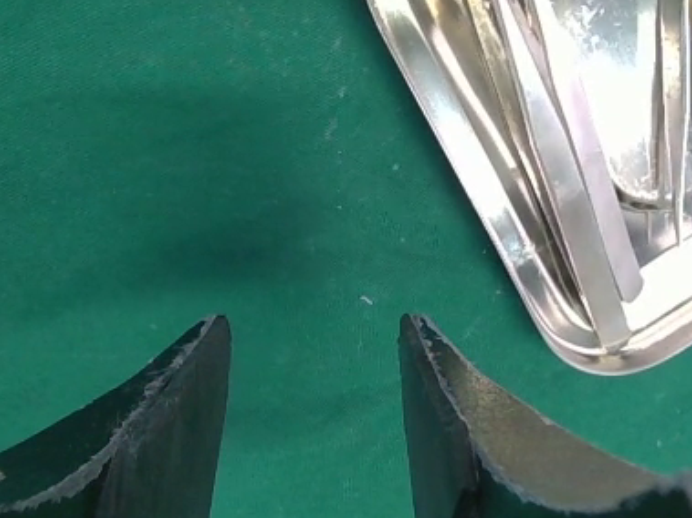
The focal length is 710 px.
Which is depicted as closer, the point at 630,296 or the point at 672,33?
the point at 672,33

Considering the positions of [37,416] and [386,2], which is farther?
[37,416]

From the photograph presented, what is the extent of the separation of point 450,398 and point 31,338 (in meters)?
0.118

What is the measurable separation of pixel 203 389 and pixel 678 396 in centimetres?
17.5

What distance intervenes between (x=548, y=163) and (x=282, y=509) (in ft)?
0.411

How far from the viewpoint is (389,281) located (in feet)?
0.622

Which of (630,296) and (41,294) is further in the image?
(630,296)

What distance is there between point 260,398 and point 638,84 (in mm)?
130

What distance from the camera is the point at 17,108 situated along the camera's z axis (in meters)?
0.152

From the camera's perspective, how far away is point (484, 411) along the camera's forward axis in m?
0.094

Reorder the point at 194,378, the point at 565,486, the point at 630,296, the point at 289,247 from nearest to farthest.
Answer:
1. the point at 565,486
2. the point at 194,378
3. the point at 289,247
4. the point at 630,296

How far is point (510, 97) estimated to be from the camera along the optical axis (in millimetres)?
173

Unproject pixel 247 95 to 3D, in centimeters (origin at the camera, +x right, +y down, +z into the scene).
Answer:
(-2.3, -3.7, 16.1)

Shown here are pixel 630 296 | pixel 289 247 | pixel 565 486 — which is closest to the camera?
pixel 565 486

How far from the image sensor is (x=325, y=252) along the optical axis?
0.182 meters

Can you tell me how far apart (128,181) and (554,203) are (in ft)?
0.354

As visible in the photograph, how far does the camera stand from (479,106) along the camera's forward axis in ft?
0.563

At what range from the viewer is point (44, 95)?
15.2 cm

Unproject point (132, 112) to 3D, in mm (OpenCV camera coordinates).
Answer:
(-48, -33, 157)

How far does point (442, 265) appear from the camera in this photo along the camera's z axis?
0.627 ft

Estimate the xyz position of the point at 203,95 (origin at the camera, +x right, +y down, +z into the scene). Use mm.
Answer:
(-32, -37, 159)

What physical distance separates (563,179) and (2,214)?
137 mm

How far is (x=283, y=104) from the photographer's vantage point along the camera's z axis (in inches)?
6.44
